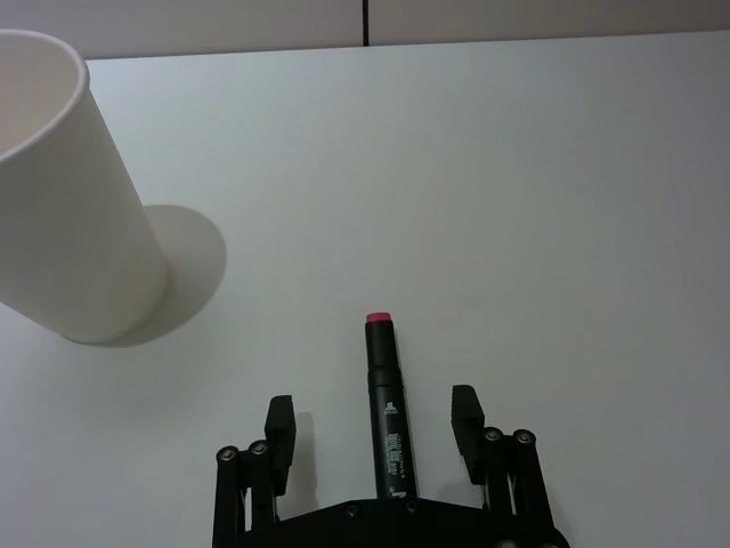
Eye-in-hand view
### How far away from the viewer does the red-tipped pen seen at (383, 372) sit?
8.0 inches.

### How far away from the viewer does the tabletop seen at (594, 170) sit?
11.4 inches.

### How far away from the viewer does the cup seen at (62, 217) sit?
6.1 inches.

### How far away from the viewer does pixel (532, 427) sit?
8.2 inches.

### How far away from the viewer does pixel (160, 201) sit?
11.0 inches.

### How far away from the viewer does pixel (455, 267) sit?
10.0 inches.

